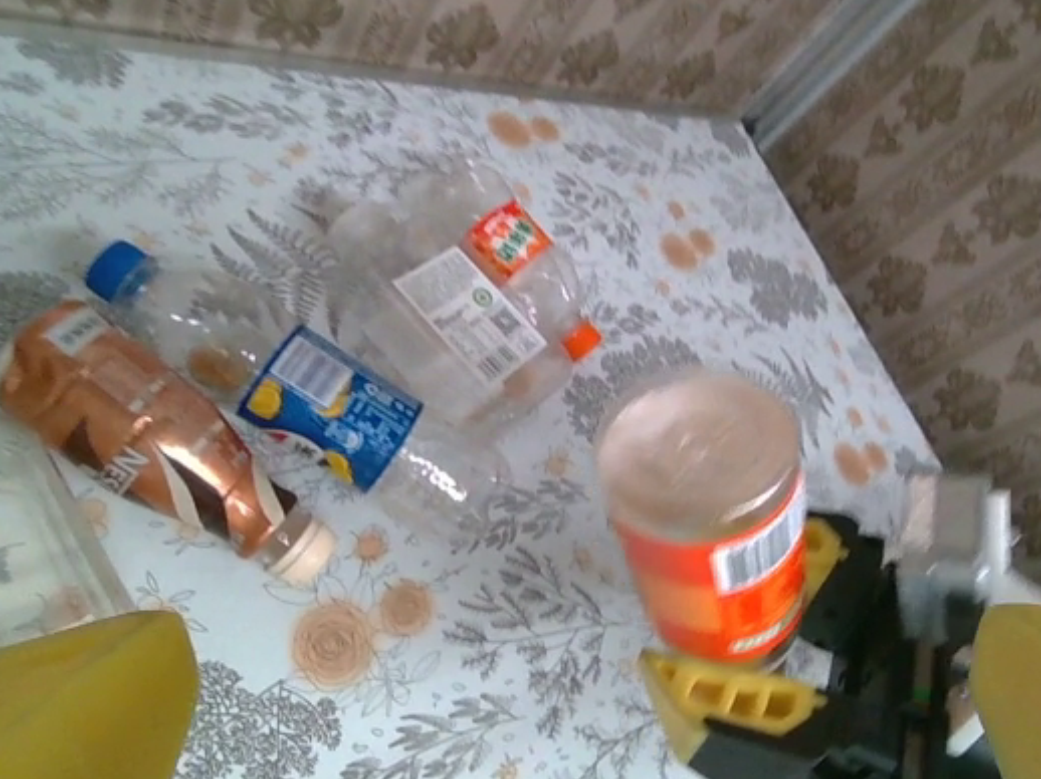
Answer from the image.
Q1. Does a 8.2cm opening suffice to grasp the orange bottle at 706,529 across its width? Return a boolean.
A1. True

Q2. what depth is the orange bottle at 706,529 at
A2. The camera is 20.5cm from the orange bottle at 706,529.

